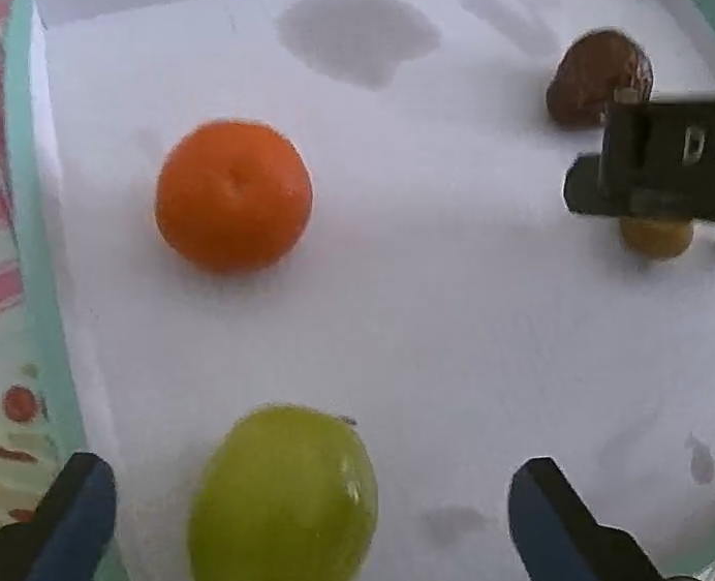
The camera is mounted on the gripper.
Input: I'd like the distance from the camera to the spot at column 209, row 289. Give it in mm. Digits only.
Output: 167
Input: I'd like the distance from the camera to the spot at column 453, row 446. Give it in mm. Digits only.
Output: 166
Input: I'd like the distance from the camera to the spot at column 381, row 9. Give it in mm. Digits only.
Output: 221
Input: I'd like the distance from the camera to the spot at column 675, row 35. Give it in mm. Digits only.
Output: 264
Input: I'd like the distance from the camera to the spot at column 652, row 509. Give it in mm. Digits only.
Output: 172
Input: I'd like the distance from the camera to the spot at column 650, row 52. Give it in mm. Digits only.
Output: 253
